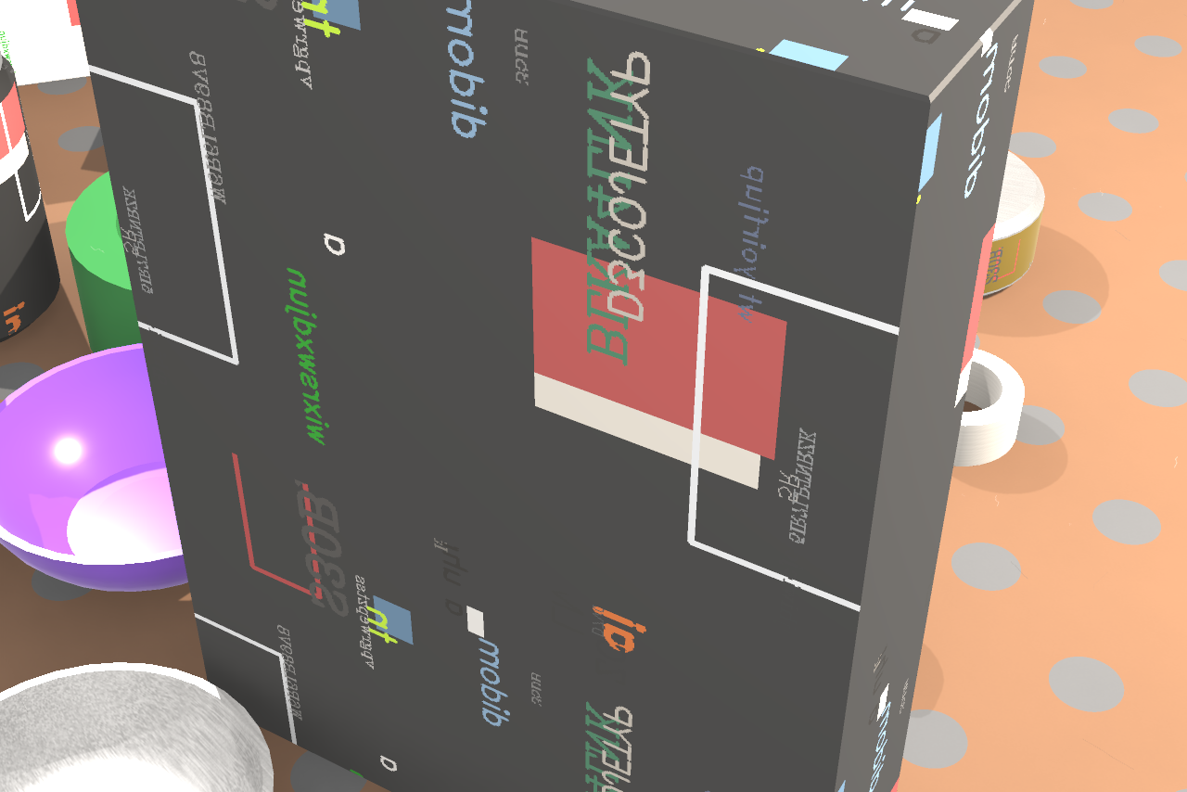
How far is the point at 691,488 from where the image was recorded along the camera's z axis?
38.4 centimetres

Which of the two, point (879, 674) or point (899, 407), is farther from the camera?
point (879, 674)

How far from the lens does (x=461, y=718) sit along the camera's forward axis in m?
0.480

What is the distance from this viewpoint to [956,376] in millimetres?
387

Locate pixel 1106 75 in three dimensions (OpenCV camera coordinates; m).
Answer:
(0.253, -0.158, 0.869)

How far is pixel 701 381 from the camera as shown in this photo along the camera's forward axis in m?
0.365

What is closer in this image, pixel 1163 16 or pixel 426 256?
pixel 426 256

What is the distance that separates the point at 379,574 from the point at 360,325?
0.082 m

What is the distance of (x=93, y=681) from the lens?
531mm

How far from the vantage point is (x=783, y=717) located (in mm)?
411

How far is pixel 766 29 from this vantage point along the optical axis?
1.053 ft

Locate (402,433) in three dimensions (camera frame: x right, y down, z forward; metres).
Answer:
(-0.046, 0.009, 0.425)

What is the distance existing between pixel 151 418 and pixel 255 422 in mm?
195

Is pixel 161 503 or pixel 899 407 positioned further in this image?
pixel 161 503

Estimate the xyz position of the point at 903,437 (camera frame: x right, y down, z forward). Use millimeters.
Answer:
(64, 8, 362)

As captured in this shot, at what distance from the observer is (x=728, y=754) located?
0.429 m

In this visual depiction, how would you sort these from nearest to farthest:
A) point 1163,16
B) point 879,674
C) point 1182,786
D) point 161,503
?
point 879,674, point 1182,786, point 161,503, point 1163,16

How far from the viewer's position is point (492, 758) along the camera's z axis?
0.483m

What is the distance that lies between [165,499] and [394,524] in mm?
196

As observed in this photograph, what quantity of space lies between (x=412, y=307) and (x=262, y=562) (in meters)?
0.123

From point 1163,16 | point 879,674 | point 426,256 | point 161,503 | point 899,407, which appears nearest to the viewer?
point 899,407

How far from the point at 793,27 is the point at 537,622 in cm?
17.8

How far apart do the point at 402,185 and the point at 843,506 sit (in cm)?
11.6
